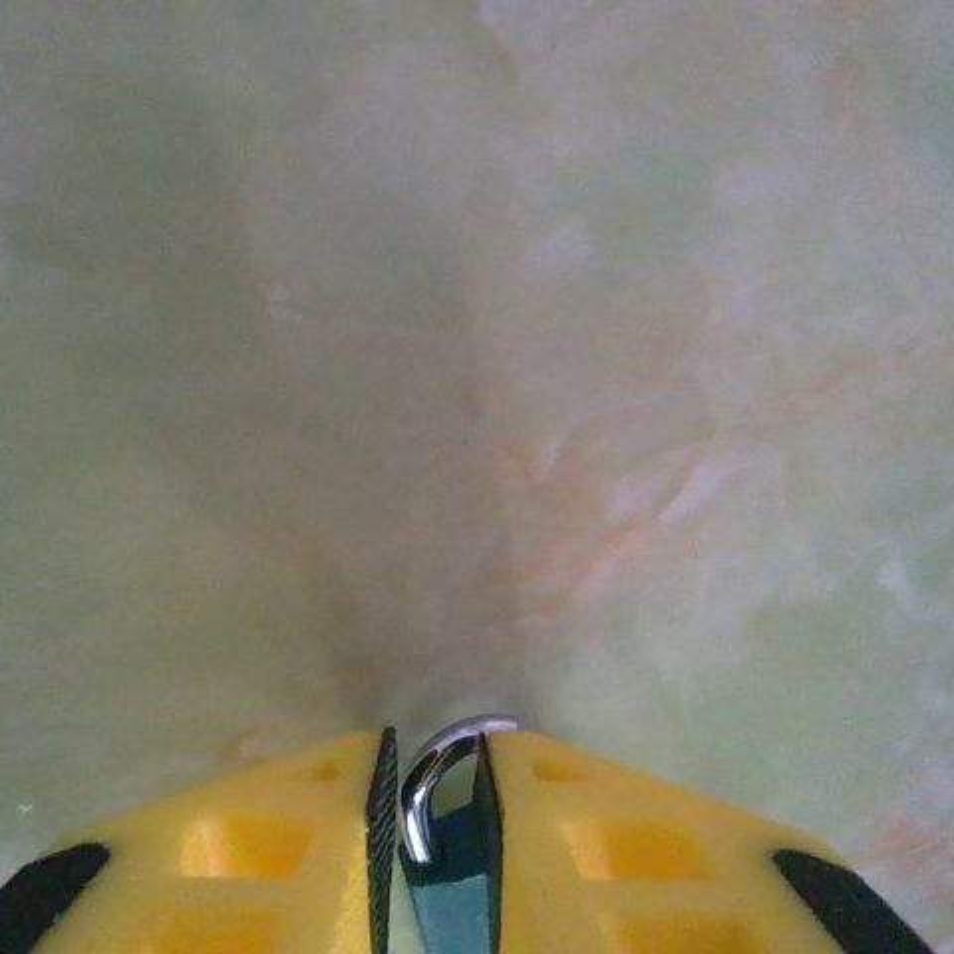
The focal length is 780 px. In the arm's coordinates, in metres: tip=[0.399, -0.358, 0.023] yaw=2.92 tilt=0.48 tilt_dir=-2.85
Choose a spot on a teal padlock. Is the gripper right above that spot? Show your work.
Teal padlock: pixel (452, 895)
Going straight down, the gripper lands at: (422, 700)
Offset right in the picture ≈ 0.000 m
Offset up in the picture ≈ -0.023 m
Picture right, in the arm's axes = (cos(yaw), sin(yaw)) = (cos(2.92), sin(2.92)) = (-0.976, 0.220)
Picture up, in the arm's axes = (-sin(yaw), cos(yaw)) = (-0.220, -0.976)
Move = offset right * picture right + offset up * picture up = 0.000 * (-0.976, 0.220) + (-0.023) * (-0.220, -0.976) = (0.005, 0.022) m
Target = tip + move = (0.399, -0.358) + (0.005, 0.022) = (0.404, -0.336) m
Distance to move = sqrt(0.005^2 + 0.022^2) = 0.023 m
Lined up (within 0.02 m)? 0.023 >= 0.02, so no
